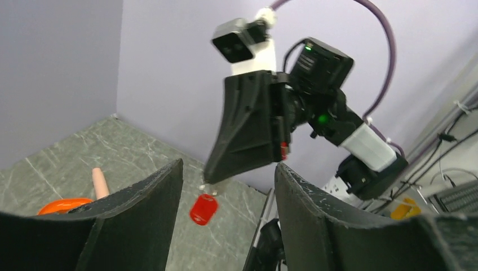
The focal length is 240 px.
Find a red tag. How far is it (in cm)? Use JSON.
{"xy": [201, 213], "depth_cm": 22.6}
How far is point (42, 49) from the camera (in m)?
0.618
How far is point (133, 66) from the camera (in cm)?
88.5
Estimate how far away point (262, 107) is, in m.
0.262
